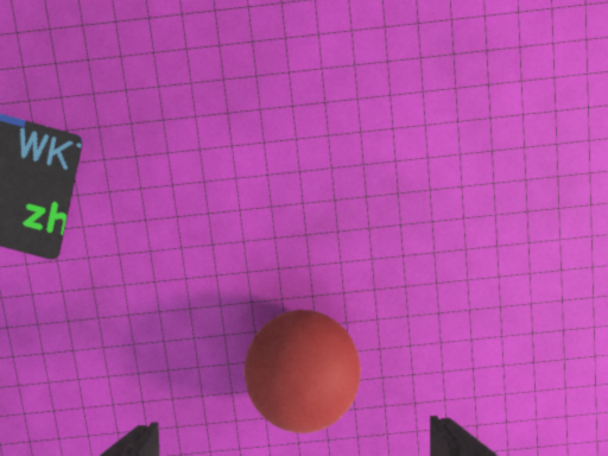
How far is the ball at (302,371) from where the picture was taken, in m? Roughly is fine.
0.13 metres

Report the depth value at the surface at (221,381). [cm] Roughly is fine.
18 centimetres

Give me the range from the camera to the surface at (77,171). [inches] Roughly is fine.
7 inches

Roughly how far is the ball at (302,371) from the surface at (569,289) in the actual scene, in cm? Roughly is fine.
12 centimetres

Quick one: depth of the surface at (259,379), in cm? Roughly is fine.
14 centimetres

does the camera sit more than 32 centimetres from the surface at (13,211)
Nope

